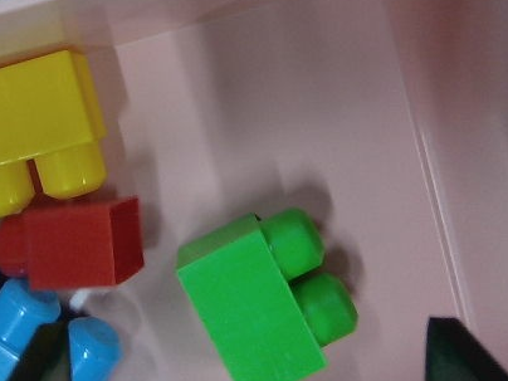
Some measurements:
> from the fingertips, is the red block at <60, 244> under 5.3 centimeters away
no
